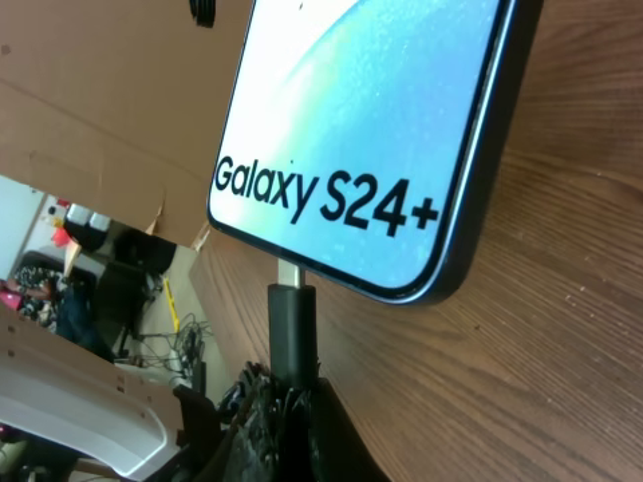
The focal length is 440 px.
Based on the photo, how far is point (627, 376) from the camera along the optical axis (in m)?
0.272

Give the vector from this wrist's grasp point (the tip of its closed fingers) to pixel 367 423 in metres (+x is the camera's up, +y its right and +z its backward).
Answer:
(-0.139, 0.047, -0.319)

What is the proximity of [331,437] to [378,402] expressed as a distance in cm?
37.3

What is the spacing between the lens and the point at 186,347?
2594 mm

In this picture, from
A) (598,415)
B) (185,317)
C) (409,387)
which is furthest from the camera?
(185,317)

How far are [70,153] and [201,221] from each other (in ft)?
0.901

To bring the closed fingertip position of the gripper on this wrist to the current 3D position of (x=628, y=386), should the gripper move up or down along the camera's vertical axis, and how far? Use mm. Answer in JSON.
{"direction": "down", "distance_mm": 54}

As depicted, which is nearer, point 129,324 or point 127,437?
point 127,437

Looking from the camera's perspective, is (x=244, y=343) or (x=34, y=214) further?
(x=34, y=214)

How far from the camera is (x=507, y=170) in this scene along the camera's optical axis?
0.394 m

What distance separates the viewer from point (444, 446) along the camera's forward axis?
0.347 meters

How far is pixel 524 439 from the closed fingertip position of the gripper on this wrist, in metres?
0.275

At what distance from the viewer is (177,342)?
9.160ft

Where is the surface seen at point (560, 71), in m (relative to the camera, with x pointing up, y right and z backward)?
(0.149, 0.209, -0.386)

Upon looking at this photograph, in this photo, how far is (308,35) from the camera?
9.0 cm

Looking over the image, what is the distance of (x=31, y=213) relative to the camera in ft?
11.288

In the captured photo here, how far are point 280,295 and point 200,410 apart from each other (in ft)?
1.159

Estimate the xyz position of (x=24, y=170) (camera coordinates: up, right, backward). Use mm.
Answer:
(124, -523, -738)

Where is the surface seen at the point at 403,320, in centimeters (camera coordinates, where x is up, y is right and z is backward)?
(-7.7, 7.9, -42.4)

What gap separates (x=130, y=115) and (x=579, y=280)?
0.758m

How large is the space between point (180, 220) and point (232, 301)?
264 mm

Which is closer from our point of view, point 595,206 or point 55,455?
point 595,206

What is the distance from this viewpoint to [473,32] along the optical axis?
63mm

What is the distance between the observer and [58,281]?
10.958 feet

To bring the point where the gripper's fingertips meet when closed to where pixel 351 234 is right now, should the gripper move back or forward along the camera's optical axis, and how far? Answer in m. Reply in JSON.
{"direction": "back", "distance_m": 0.022}

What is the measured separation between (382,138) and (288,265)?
0.032 m

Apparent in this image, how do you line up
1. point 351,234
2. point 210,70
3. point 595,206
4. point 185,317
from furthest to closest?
point 185,317 > point 210,70 > point 595,206 > point 351,234
